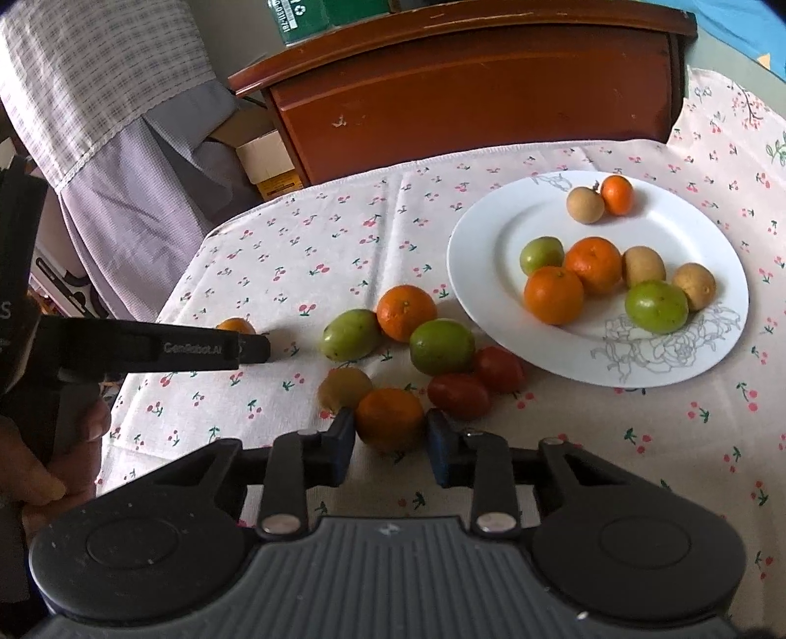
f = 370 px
Query: If the orange seen at (552, 291) is nudged a bit to the right in the camera view, does the horizontal gap between it and the brown fruit seen at (700, 287) shrink?
Result: Yes.
Query: If the column index for the orange seen at (552, 291) were accidentally copied from the brown fruit seen at (700, 287), would it be too large or too small, with columns numbered left to right?
Result: Too large.
